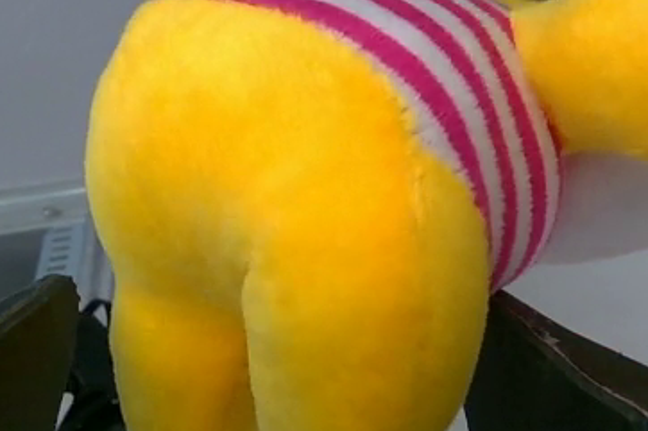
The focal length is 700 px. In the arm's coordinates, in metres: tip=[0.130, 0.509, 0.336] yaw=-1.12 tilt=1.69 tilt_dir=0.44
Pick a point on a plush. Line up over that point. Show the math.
Plush: at (328, 161)
Spot straight below the gripper: (261, 290)
Error right in the picture ≈ 0.016 m
Error up in the picture ≈ -0.023 m (as if seen from straight overhead; perspective puts the point's pixel above the landing spot)
Picture right, in the arm's axes = (cos(yaw), sin(yaw)) = (cos(-1.12), sin(-1.12)) = (0.436, -0.900)
Picture up, in the arm's axes = (-sin(yaw), cos(yaw)) = (0.900, 0.436)
Move = error right × picture right + error up × picture up = 0.016 × (0.436, -0.900) + (-0.023) × (0.900, 0.436) = (-0.014, -0.024) m
Target = tip + move = (0.130, 0.509) + (-0.014, -0.024) = (0.116, 0.485) m
Length of the move = √((-0.014)² + (-0.024)²) = 0.028 m
Lined up before the move (within 0.02 m)? 0.028 ≥ 0.02, so no
